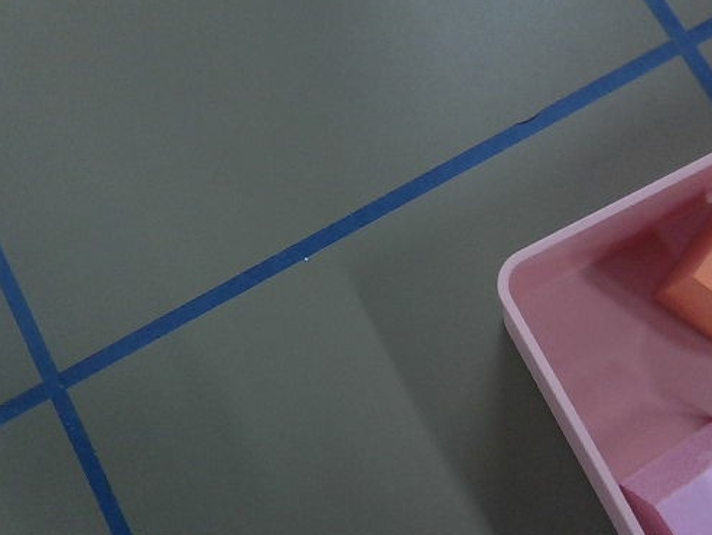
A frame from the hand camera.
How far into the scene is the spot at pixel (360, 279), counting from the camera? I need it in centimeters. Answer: approx. 37.1 cm
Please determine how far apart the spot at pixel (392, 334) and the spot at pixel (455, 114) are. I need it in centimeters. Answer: approx. 12.9 cm
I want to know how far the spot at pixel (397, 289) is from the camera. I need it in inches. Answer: approx. 14.5 in
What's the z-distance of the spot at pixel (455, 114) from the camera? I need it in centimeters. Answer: approx. 38.0 cm
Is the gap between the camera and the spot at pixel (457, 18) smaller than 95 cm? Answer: yes
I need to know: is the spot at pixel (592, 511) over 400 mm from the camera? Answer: no
